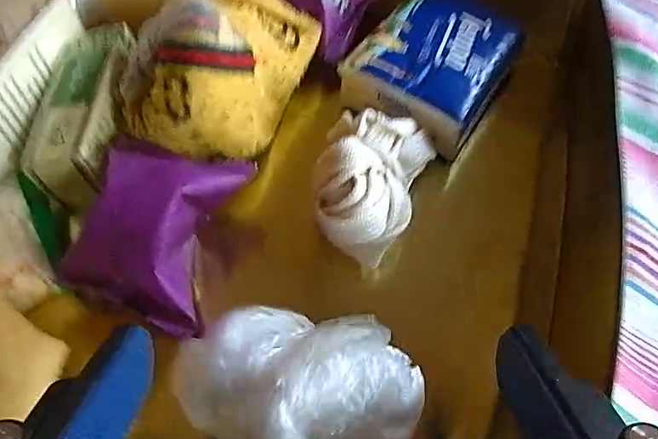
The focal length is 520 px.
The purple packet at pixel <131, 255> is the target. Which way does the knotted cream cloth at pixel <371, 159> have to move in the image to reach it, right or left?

left

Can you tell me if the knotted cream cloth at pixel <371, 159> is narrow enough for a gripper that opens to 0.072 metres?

yes

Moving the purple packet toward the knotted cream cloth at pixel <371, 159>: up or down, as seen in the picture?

up

